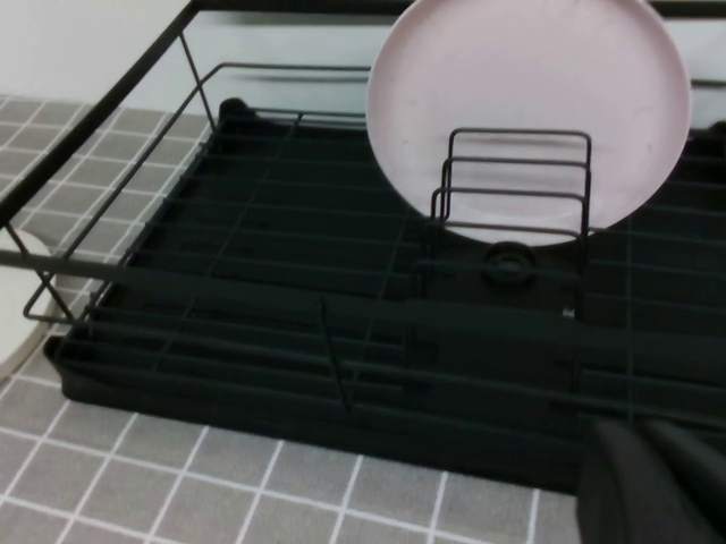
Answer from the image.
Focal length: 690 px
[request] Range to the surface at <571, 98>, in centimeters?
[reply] Its depth is about 48 cm.
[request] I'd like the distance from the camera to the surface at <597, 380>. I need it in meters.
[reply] 0.44 m or so.
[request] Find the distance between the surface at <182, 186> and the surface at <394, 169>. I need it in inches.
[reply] About 9 in.
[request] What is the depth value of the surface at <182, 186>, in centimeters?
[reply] I'd estimate 65 cm.
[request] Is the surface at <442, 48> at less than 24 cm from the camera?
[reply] no
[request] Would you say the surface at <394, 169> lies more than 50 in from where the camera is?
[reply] no
